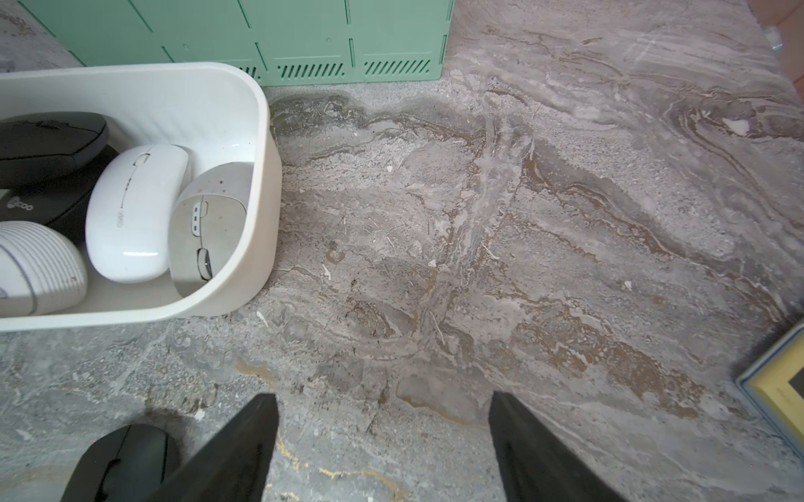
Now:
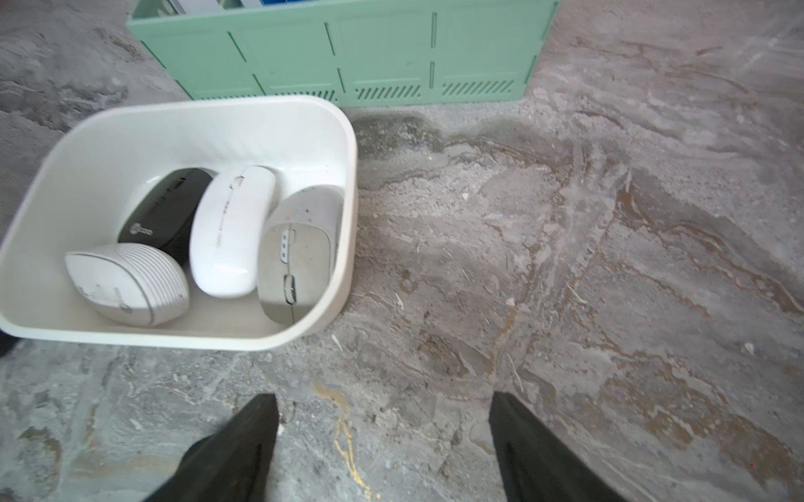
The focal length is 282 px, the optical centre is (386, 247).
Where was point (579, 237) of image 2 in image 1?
[491, 201]
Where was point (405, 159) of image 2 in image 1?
[332, 135]
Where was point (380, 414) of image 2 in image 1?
[307, 384]
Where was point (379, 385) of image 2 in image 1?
[307, 355]
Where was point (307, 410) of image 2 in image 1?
[230, 390]
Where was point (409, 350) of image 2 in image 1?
[336, 318]
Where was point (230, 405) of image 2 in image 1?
[142, 398]
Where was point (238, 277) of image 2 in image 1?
[146, 260]
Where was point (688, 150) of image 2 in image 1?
[579, 124]
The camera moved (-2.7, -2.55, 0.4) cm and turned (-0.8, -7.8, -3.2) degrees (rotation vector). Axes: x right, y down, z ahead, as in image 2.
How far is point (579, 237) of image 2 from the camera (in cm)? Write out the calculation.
In image 1: (491, 201)
Lens distortion: small
With the camera's turn undone = (491, 201) rotated by (0.8, 7.8, 3.2) degrees = (540, 201)
Disparity in x = 540 − 579 = -39 px
Pixels from centre = 540 − 386 = 154 px
Depth = (focal length × move right − pixels from centre × move ahead) / disparity = (282 × (-2.7) − 154 × 0.4) / (-39) = (-761.4 − 61.6) / (-39) = -823 / (-39) = 21.1 cm
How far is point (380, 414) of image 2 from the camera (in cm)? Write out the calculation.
In image 1: (307, 384)
Lens distortion: small, but non-square pixels can throw off triangulation
Depth ≈ 19.2 cm
